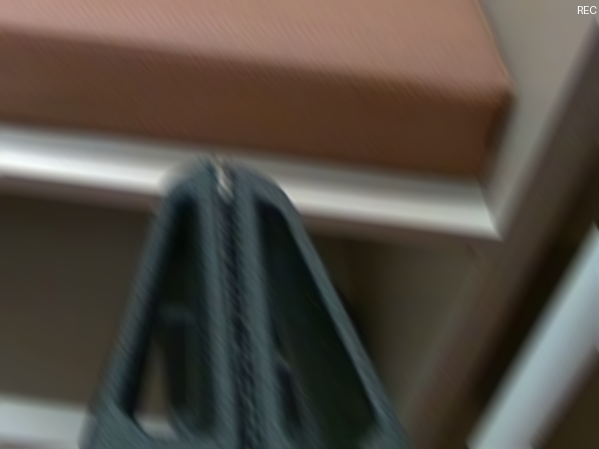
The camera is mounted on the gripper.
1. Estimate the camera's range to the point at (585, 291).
Close to 57.2 cm.
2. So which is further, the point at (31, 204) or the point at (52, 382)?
The point at (31, 204) is farther.
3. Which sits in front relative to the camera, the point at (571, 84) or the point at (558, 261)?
Looks like the point at (571, 84).
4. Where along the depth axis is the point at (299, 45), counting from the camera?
Approximately 60.4 cm.
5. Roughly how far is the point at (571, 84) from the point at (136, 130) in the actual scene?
About 30.0 cm apart.
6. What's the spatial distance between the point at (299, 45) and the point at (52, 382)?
About 48.0 cm, straight-line.
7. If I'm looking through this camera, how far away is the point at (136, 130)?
The point at (136, 130) sits about 62.2 cm away.
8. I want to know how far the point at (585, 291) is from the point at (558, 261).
Straight line: 33.8 cm.
